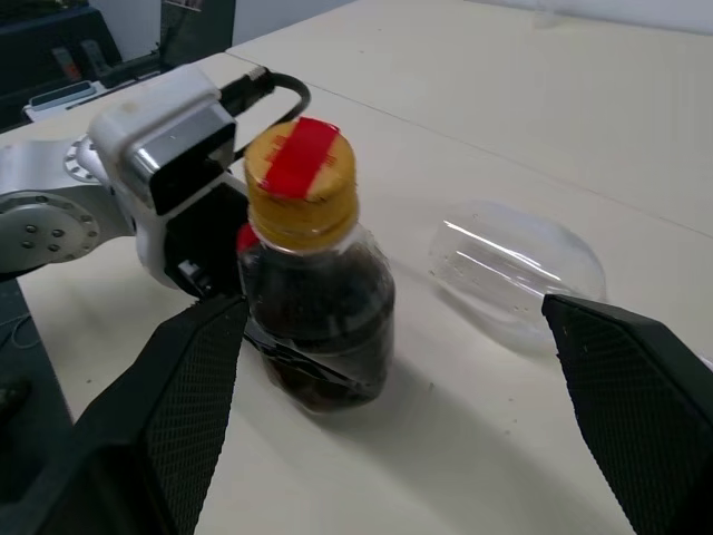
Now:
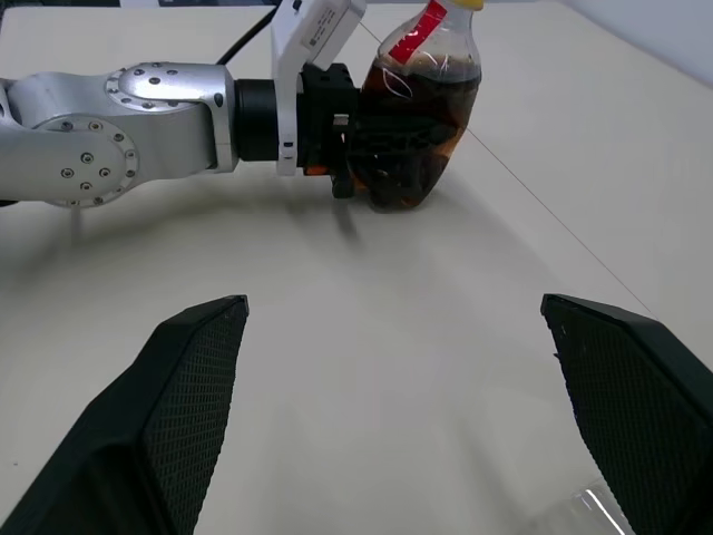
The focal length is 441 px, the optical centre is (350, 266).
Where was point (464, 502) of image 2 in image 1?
[421, 298]
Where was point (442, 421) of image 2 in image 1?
[393, 265]
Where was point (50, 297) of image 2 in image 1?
[105, 301]
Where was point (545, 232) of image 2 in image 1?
[430, 139]
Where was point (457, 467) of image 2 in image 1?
[411, 284]
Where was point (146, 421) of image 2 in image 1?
on the gripper
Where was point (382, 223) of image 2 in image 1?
hidden
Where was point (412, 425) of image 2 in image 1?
hidden
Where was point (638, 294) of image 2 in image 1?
[506, 151]
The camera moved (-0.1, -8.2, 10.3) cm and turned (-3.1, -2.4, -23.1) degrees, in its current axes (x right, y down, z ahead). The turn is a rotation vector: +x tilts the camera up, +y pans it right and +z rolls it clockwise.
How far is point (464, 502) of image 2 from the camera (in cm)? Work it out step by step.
Match in image 1: (421, 298)
Lens distortion: small
With the camera's turn undone = (421, 298) rotated by (3.1, 2.4, 23.1) degrees = (426, 304)
Parallax in y = 304 - 502 = -198 px
Pixels from centre = 304 - 266 = 38 px
Depth = (focal length * move down - pixels from centre * move ahead) / parallax = (441 * (-8.2) - 38 * 10.3) / (-198) = (-3616.2 - 391.4) / (-198) = -4007.6 / (-198) = 20.2 cm
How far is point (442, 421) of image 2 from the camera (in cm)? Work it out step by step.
Match in image 1: (393, 265)
Lens distortion: small
With the camera's turn undone = (393, 265) rotated by (3.1, 2.4, 23.1) degrees = (413, 262)
Parallax in y = 262 - 421 = -159 px
Pixels from centre = 262 - 266 = -4 px
Depth = (focal length * move down - pixels from centre * move ahead) / parallax = (441 * (-8.2) - (-4) * 10.3) / (-159) = (-3616.2 - (-41.2)) / (-159) = -3575 / (-159) = 22.5 cm
